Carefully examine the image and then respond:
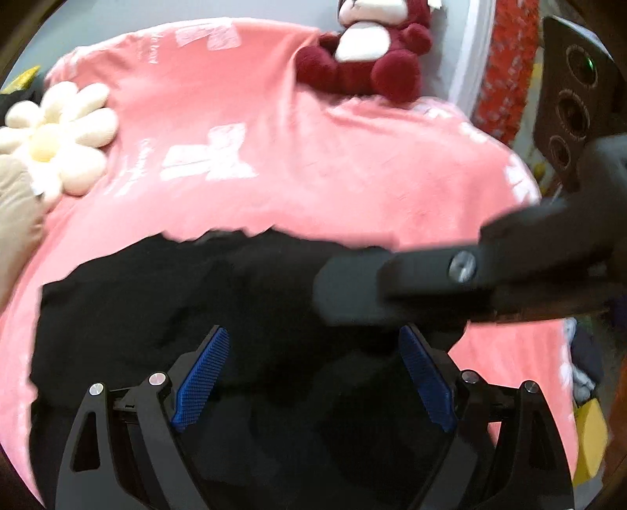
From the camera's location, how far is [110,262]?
194 millimetres

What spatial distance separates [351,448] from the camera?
0.404 feet

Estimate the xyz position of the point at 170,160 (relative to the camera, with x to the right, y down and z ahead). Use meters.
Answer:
(-0.360, -0.257, 0.488)

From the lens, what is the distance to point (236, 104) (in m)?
0.572

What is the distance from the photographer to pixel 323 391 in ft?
0.492

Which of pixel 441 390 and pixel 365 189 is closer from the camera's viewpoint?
pixel 441 390

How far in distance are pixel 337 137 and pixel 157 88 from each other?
1.911 feet

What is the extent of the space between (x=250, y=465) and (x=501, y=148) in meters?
0.624

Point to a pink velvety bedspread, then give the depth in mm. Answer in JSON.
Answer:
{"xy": [313, 156], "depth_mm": 549}

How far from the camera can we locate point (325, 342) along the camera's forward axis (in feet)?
0.558

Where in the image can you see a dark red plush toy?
(368, 54)

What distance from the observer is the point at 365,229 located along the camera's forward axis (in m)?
0.387

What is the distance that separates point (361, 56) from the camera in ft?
1.684

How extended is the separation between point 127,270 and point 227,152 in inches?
17.50

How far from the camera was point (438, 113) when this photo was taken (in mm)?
463

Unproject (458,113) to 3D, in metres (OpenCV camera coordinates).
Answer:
(0.392, -0.409, 0.481)

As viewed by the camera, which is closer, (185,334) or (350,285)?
(350,285)

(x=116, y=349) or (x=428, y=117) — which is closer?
(x=116, y=349)

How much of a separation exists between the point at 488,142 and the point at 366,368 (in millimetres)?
509
